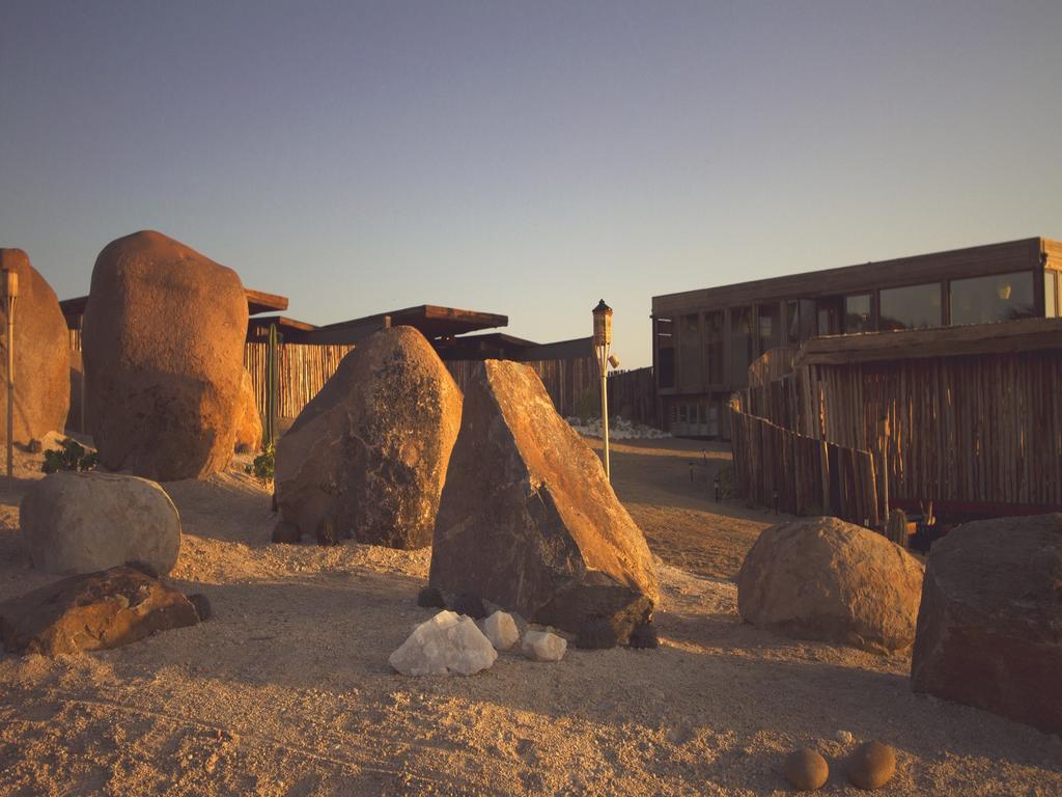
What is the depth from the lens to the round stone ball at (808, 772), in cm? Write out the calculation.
Edges: (782, 770), (829, 770)
Actual size across the view ≈ 16.5 cm
Size in pixels = 829 - 782 = 47 px
Focal length ≈ 900 px
Depth = focal length * actual size / size in pixels = 900 * 16.5 / 47 = 316.0 cm
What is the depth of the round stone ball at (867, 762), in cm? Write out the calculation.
Edges: (844, 766), (897, 766)
Actual size across the view ≈ 18.6 cm
Size in pixels = 897 - 844 = 53 px
Depth = focal length * actual size / size in pixels = 900 * 18.6 / 53 = 315.8 cm
